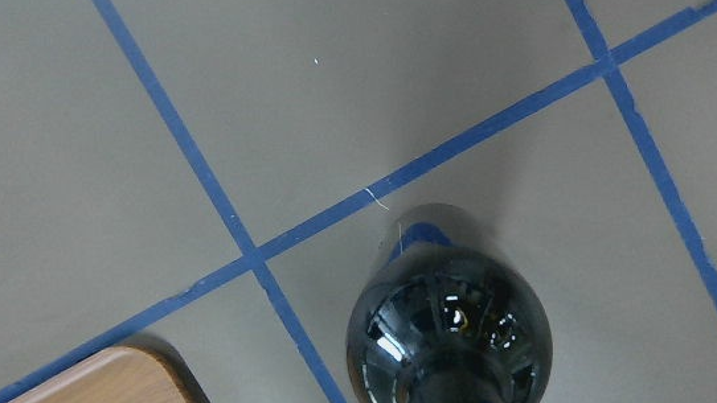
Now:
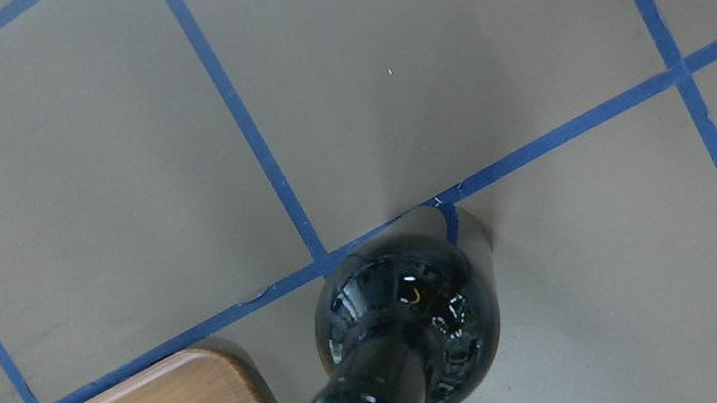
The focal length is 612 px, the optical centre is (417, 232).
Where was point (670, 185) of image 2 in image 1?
[598, 177]
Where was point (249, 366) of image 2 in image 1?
[178, 363]
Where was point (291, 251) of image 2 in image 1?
[218, 246]
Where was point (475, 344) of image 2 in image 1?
moved
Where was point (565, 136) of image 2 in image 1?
[494, 128]
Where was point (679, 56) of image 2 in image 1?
[605, 47]
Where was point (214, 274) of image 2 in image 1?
[141, 269]
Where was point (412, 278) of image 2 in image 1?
moved
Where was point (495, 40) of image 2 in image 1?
[423, 30]
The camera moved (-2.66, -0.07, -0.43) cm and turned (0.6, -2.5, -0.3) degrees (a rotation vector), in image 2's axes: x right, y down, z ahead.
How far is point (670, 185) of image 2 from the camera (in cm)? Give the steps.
In image 1: (598, 177)
Lens distortion: small
With the camera's turn undone = (598, 177) rotated by (-0.6, 2.5, 0.3) degrees = (628, 184)
Disparity in x = 628 - 670 = -42 px
Pixels from centre = 628 - 417 = 211 px
Depth = (focal length * move right - pixels from centre * move ahead) / disparity = (612 * (-2.66) - 211 * (-0.43)) / (-42) = (-1627.92 - (-90.73)) / (-42) = -1537.19 / (-42) = 36.6 cm
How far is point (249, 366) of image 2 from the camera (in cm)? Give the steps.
In image 1: (178, 363)
Lens distortion: small
With the camera's turn undone = (178, 363) rotated by (-0.6, 2.5, 0.3) degrees = (207, 366)
Disparity in x = 207 - 249 = -42 px
Pixels from centre = 207 - 417 = -210 px
Depth = (focal length * move right - pixels from centre * move ahead) / disparity = (612 * (-2.66) - (-210) * (-0.43)) / (-42) = (-1627.92 - 90.3) / (-42) = -1718.22 / (-42) = 40.9 cm
